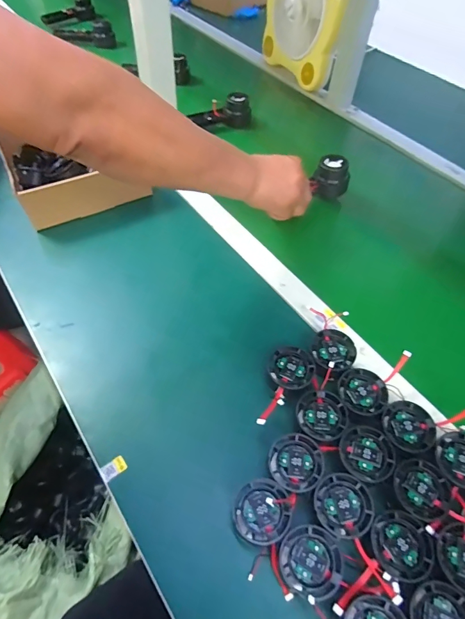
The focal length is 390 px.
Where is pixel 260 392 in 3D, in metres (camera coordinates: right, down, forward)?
(0.033, 0.098, 0.456)

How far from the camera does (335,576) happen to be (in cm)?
32.3

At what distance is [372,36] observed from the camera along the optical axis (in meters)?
1.790

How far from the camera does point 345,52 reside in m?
0.795

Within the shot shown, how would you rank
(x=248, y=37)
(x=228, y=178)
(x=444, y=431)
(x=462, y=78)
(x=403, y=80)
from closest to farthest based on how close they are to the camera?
1. (x=444, y=431)
2. (x=228, y=178)
3. (x=403, y=80)
4. (x=248, y=37)
5. (x=462, y=78)

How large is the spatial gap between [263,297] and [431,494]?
0.294m

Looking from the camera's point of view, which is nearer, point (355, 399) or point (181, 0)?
point (355, 399)

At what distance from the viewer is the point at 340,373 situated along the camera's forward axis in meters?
0.431

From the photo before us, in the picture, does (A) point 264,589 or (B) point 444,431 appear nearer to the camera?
(A) point 264,589

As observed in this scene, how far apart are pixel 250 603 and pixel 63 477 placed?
707 mm

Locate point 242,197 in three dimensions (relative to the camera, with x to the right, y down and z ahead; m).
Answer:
(0.013, -0.144, 0.496)

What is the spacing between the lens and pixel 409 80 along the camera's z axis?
0.990m

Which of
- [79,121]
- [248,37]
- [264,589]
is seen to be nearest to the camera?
[79,121]

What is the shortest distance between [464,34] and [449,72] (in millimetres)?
142

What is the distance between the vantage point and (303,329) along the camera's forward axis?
497 millimetres

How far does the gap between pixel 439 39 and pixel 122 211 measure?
1.867 meters

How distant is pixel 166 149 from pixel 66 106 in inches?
3.66

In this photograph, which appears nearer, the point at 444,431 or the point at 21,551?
the point at 444,431

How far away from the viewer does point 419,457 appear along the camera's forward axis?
0.380 metres

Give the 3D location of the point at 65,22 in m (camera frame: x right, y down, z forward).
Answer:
(-0.454, -0.781, 1.052)

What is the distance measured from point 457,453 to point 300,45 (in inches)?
34.06

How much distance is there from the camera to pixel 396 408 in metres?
0.406

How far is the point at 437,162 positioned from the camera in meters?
0.775
